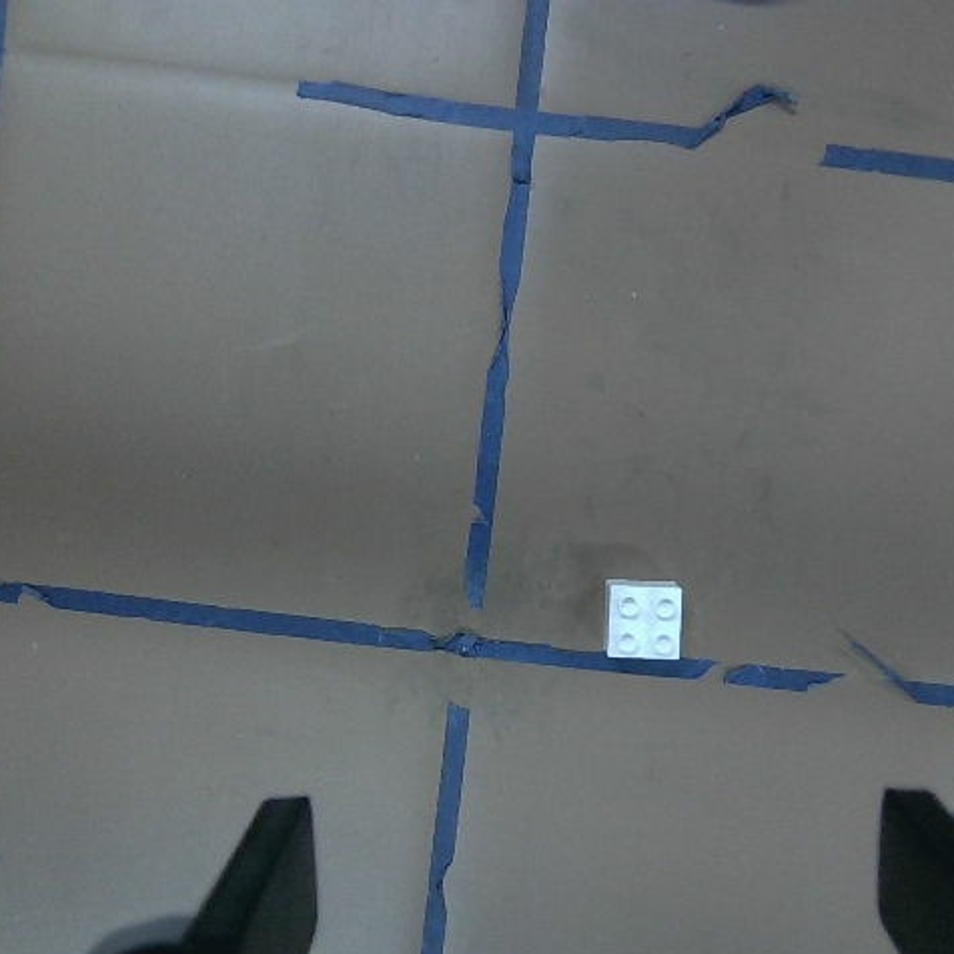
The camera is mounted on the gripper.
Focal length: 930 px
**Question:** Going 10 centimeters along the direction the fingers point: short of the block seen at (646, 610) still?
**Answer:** Yep

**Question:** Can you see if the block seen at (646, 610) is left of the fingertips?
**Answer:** Nope

